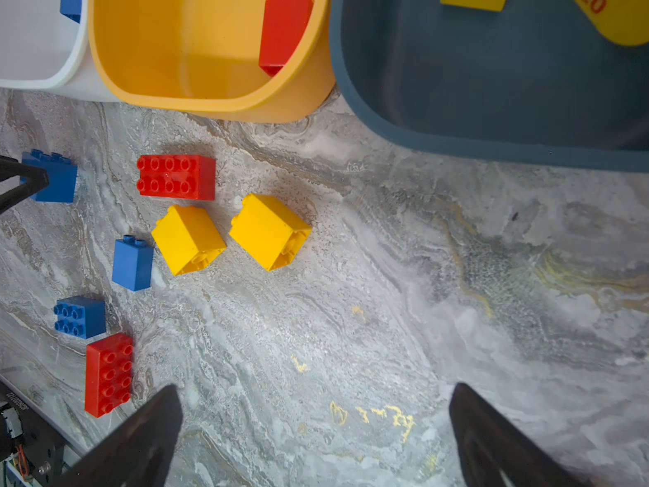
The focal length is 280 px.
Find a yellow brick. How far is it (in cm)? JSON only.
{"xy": [188, 239], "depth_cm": 20.4}
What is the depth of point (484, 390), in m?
0.165
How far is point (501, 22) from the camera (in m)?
0.147
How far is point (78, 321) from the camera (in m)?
0.283
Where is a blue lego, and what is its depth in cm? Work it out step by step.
Position in the image: (133, 256)
Edges: (113, 260), (152, 265)
Size in pixels = √((152 − 113)² + (265 − 260)²) = 39 px
Real size ≈ 3.5 cm
Distance from the camera = focal length × real size ÷ size in pixels = 280 × 3.5 ÷ 39 = 25.1 cm
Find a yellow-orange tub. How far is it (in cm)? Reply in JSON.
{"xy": [174, 50], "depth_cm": 22.1}
